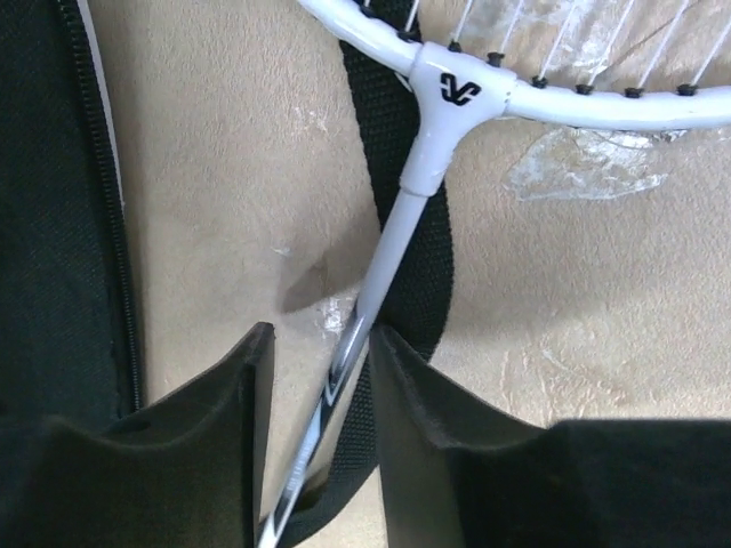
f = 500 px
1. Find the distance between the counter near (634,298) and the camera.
13.2 cm
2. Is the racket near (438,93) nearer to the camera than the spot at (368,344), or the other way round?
the racket near (438,93)
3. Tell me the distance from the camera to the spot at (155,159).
13.8 cm
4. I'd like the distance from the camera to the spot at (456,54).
10.4 cm
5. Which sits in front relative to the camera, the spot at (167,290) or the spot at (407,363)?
the spot at (407,363)
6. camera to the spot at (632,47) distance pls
10.6 cm
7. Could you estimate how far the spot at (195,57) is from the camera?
12.2 cm
